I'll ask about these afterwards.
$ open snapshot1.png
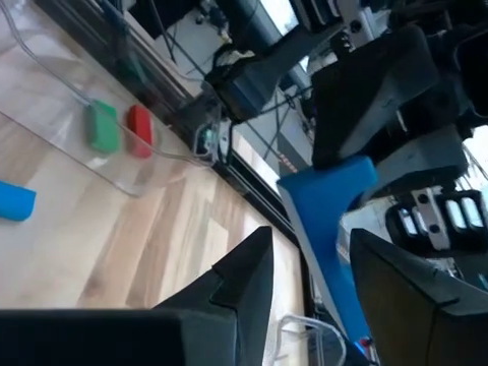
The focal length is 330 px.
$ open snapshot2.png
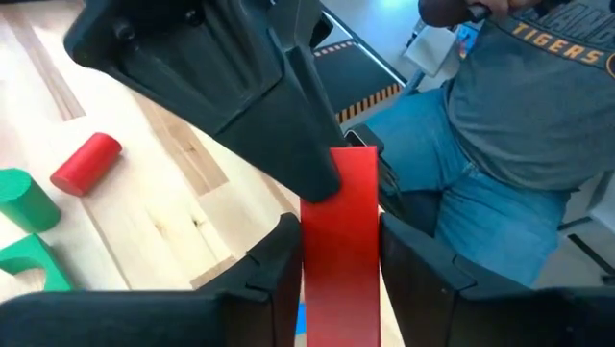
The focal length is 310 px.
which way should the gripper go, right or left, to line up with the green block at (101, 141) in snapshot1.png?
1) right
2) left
2) left
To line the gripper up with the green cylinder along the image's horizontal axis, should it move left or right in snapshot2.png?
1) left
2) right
1) left
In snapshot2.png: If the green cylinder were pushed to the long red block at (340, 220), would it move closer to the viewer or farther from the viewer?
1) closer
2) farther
1) closer
